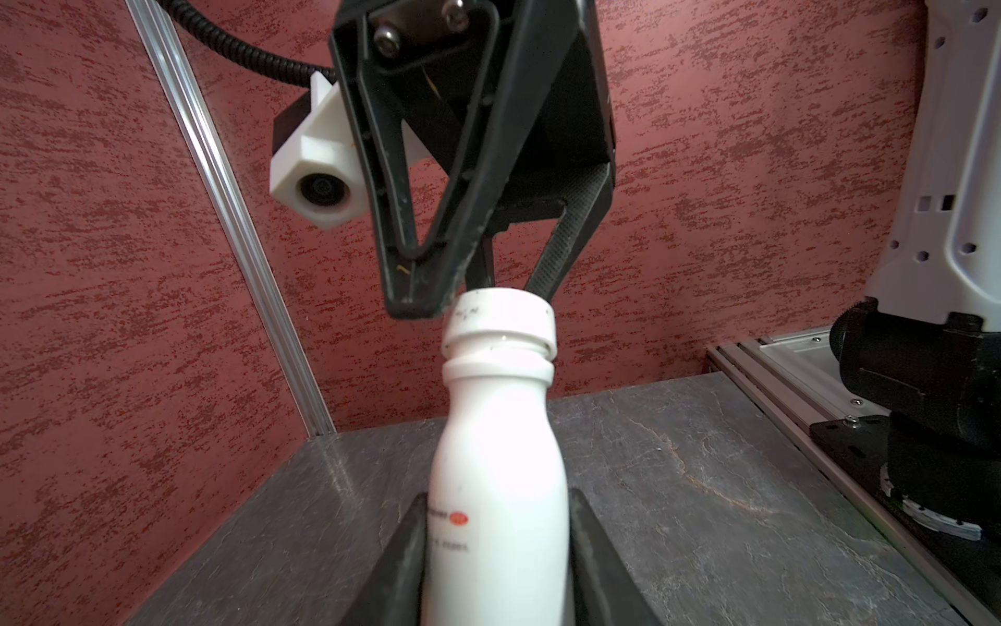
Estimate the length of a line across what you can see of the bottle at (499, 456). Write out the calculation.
True size ≈ 3.0 cm
Opposite edges: (434, 456), (561, 456)
Apparent size = 561 − 434 = 127 px
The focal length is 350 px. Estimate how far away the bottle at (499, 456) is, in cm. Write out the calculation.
Distance = focal length × true size / apparent size = 350 × 3.0 / 127 = 8.3 cm
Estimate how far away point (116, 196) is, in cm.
45.9
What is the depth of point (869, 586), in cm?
23.4
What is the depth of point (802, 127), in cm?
47.3
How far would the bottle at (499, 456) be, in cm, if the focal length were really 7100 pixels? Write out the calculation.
Distance = focal length × true size / apparent size = 7100 × 3.0 / 127 = 167.7 cm
